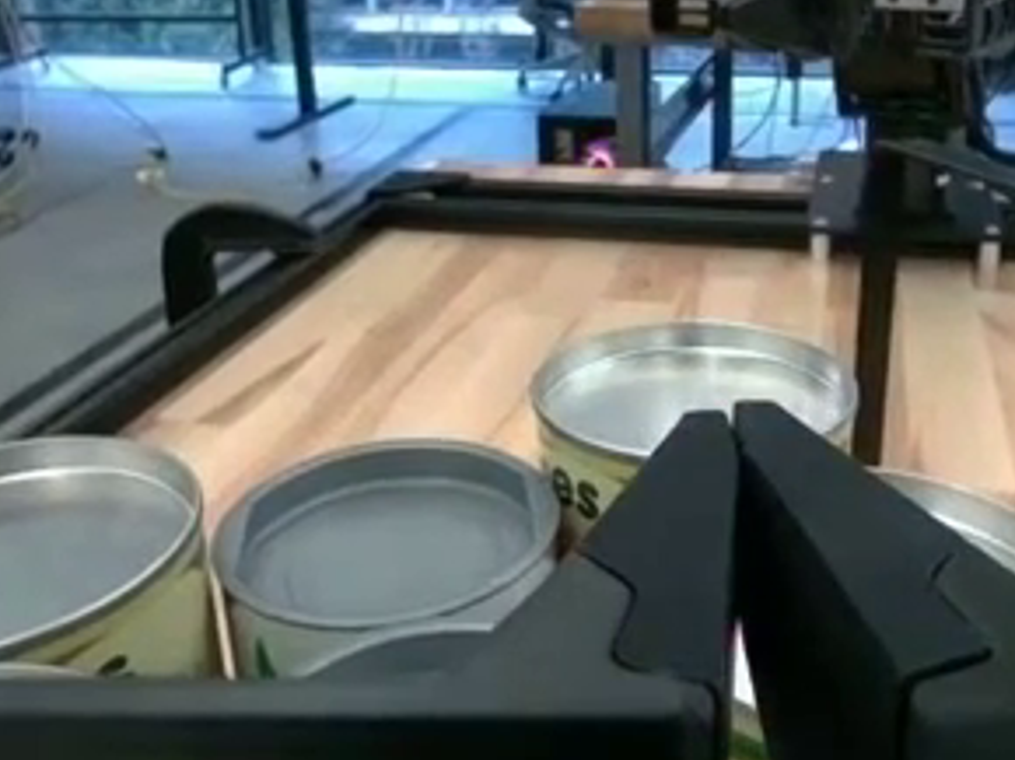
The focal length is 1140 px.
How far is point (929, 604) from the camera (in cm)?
6.6
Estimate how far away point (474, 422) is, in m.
0.535
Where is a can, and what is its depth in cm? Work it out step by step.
Pixel: (393, 537)
Edges: (226, 588), (554, 501)
Size in pixels = sqrt((554 - 226)**2 + (588 - 501)**2) = 339 px
Actual size ~ 6.3 cm
Depth = focal length * actual size / size in pixels = 1140 * 6.3 / 339 = 21.2 cm
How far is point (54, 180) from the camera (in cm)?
413.6
